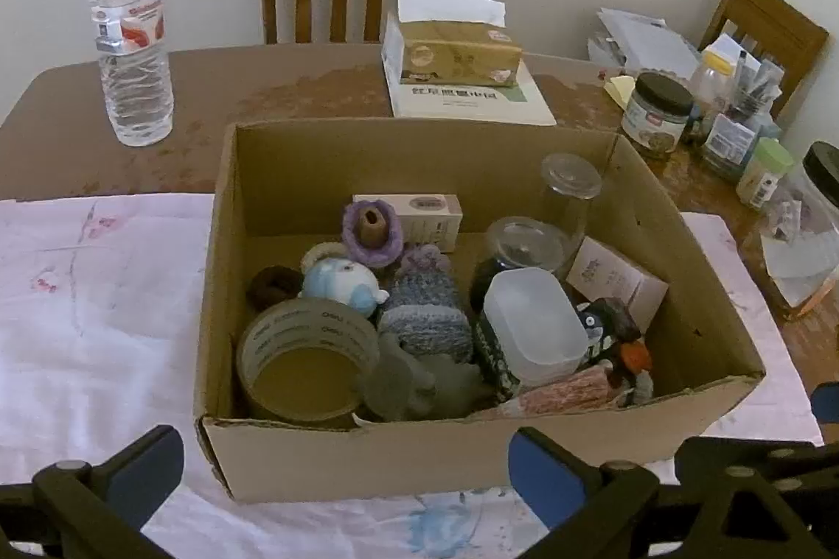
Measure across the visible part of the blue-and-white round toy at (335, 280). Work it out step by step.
Actual size ≈ 5.3 cm
Edges: (306, 272), (387, 297)
Size in pixels = sqrt((387 - 306)^2 + (297 - 272)^2) = 85 px
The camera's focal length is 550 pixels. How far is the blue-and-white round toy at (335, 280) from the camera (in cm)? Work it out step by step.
Distance = focal length * actual size / size in pixels = 550 * 5.3 / 85 = 34.3 cm
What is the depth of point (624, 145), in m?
0.357
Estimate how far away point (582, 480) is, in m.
0.098
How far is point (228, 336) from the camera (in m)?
0.286
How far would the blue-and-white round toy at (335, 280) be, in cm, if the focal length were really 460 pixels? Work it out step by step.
Distance = focal length * actual size / size in pixels = 460 * 5.3 / 85 = 28.7 cm
